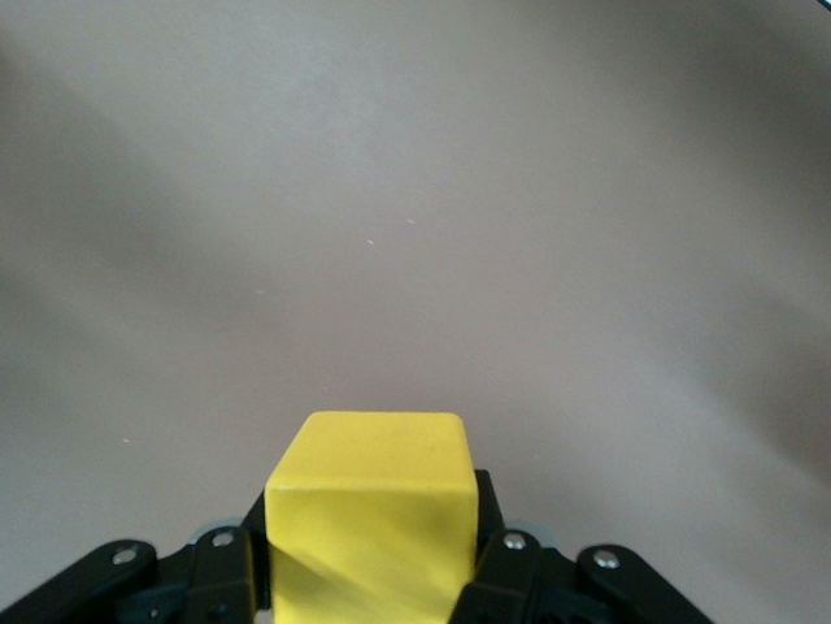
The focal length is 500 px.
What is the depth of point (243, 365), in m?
0.402
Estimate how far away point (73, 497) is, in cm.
42.1
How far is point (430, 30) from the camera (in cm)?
37.0
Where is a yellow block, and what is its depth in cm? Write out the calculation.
Position in the image: (373, 494)
Endpoints: (266, 518), (475, 518)
Size in the image = 475 - 266 = 209 px
Physical size ≈ 4.8 cm
Depth = focal length · physical size / size in the image = 500 · 4.8 / 209 = 11.5 cm
